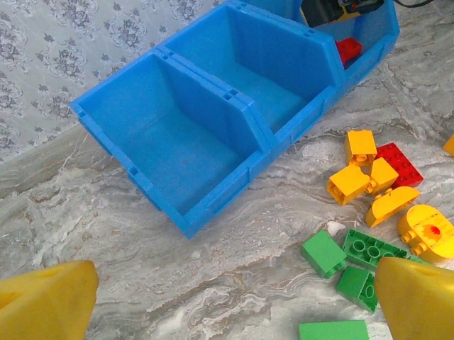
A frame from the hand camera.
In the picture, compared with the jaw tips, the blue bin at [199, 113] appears higher.
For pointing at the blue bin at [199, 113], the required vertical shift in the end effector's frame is down.
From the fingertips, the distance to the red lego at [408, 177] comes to 34.0 cm.
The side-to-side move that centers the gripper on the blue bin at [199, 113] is 5.3 cm to the left.
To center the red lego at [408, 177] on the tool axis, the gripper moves 22.1 cm to the right and 8.6 cm down.
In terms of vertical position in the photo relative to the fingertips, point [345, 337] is further down.
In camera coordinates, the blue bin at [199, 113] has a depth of 43.2 cm.
